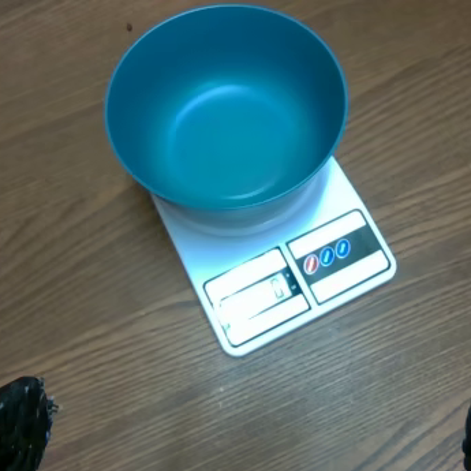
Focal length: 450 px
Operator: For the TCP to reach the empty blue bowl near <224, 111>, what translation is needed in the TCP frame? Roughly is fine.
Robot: 34 mm to the left / 11 mm up / 310 mm forward.
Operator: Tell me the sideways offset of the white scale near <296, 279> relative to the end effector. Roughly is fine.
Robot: 25 mm to the right.
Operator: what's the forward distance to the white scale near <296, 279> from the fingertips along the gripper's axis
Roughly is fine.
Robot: Around 229 mm.
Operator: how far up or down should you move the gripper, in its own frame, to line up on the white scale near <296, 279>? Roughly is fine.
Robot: 103 mm down.
